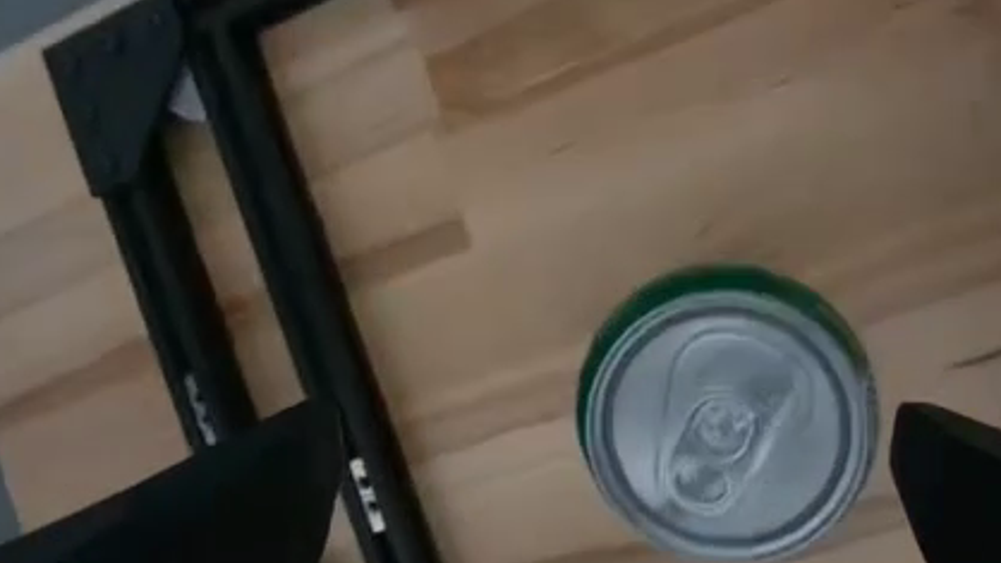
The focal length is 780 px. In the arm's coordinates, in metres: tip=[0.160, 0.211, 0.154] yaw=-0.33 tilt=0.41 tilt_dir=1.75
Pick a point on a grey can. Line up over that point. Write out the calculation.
Grey can: at (729, 418)
Spot straight below the gripper: (665, 407)
Error right in the picture ~ 0.012 m
Error up in the picture ~ -0.002 m
Picture right, in the arm's axes = (cos(yaw), sin(yaw)) = (cos(-0.33), sin(-0.33)) = (0.946, -0.324)
Picture up, in the arm's axes = (-sin(yaw), cos(yaw)) = (0.324, 0.946)
Move = error right * picture right + error up * picture up = 0.012 * (0.946, -0.324) + (-0.002) * (0.324, 0.946) = (0.011, -0.006) m
Goal = tip + move = (0.160, 0.211) + (0.011, -0.006) = (0.171, 0.205) m
Distance to move = sqrt(0.011**2 + (-0.006)**2) = 0.013 m
Lined up before moving (within 0.02 m)? 0.013 < 0.02, so yes
